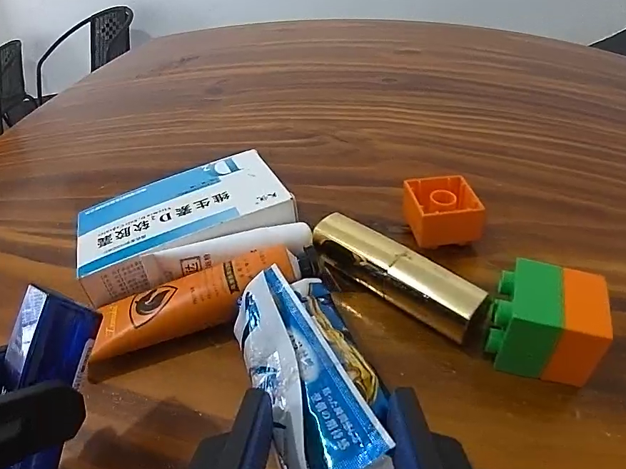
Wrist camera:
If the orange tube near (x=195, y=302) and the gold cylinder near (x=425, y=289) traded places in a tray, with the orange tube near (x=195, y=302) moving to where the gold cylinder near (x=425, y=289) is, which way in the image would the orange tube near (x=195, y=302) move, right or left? right
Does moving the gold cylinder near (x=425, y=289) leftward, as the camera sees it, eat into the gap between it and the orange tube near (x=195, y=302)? yes
